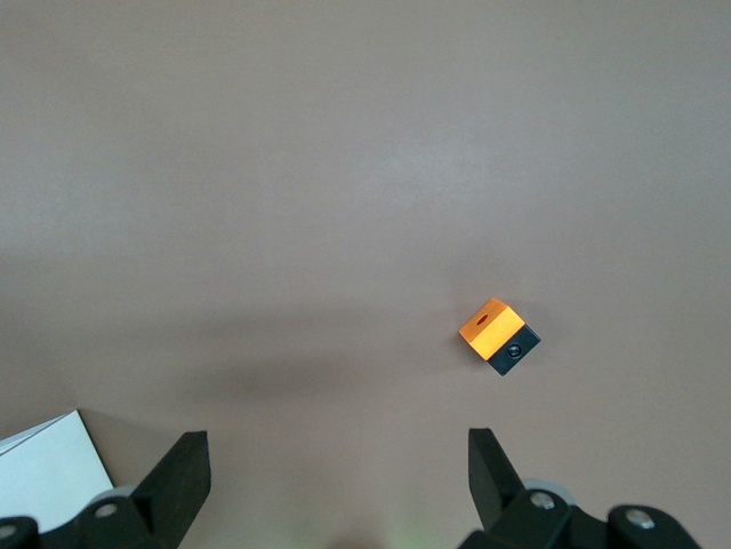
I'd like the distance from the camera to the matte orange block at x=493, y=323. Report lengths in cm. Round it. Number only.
58
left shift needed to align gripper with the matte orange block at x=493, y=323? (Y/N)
N
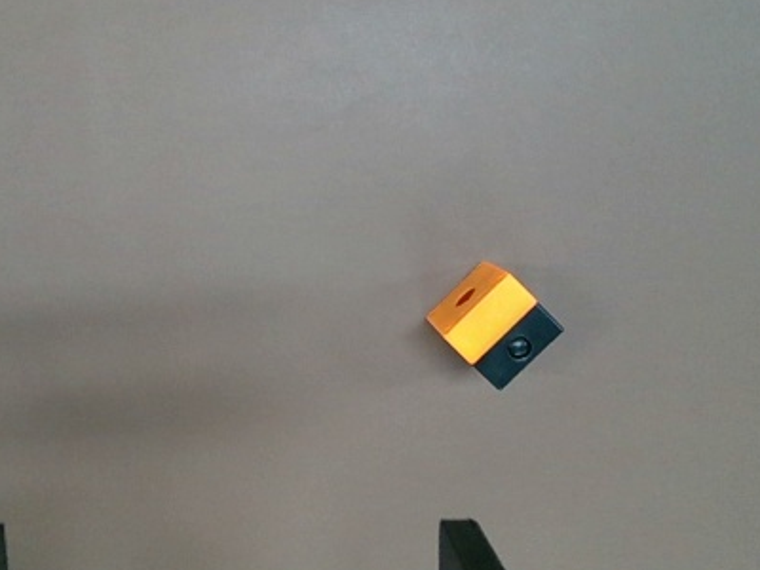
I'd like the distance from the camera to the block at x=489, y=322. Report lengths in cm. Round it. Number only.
57
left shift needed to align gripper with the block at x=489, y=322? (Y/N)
N
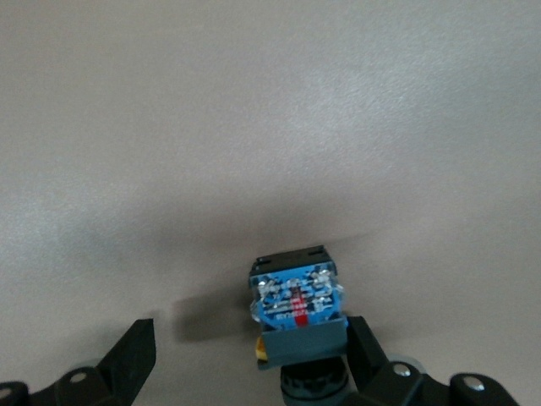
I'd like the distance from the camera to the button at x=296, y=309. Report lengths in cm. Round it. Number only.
13
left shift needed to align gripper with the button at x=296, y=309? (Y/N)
N
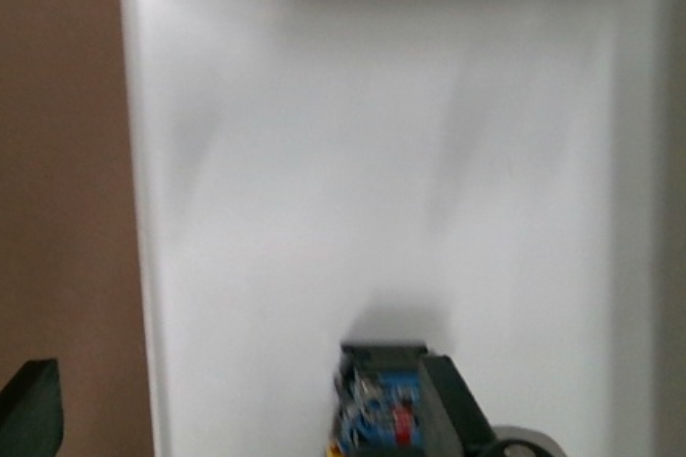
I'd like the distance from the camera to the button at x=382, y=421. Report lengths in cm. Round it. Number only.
22
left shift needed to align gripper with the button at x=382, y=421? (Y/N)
N
